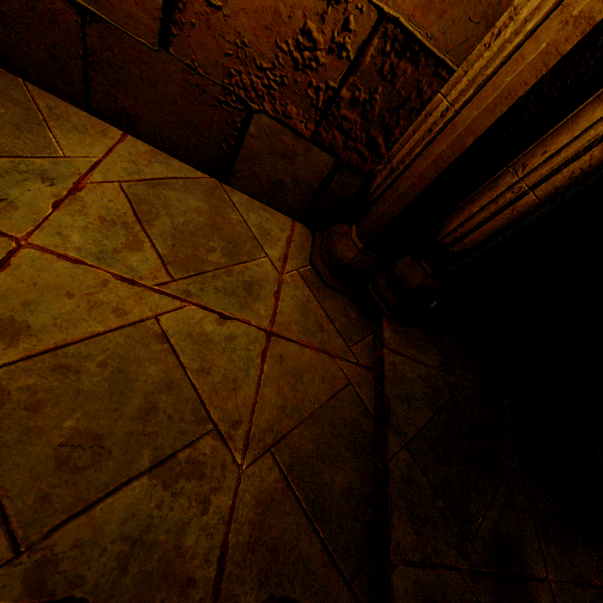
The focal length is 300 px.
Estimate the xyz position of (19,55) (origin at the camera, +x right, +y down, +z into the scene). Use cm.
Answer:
(-144, -126, 154)

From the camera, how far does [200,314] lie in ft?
4.90

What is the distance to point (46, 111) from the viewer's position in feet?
5.29

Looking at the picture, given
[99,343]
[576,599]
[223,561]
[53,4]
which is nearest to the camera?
[223,561]

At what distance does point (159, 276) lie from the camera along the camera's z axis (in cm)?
148

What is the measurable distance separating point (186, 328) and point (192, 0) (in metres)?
1.42

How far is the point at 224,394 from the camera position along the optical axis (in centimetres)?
137

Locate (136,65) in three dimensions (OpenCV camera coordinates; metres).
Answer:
(-0.83, -1.18, 1.51)

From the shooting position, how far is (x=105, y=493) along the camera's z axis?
3.37ft

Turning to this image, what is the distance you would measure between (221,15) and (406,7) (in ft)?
2.56

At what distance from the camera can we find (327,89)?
149cm

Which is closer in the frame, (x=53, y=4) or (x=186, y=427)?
(x=186, y=427)

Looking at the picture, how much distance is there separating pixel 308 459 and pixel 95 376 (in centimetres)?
98

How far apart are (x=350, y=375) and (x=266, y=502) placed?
2.56 ft

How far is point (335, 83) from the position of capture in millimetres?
1461

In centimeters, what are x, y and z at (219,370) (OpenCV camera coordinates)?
(-38, 32, 141)

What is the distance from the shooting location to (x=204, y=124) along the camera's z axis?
5.59ft

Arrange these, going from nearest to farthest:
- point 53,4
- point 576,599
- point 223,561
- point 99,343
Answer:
point 223,561 < point 99,343 < point 53,4 < point 576,599

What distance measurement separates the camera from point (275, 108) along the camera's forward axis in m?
1.59

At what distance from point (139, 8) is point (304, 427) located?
80.6 inches

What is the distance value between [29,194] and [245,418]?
141cm

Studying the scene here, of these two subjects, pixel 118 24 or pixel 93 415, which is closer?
pixel 93 415

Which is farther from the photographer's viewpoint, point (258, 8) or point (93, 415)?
point (258, 8)
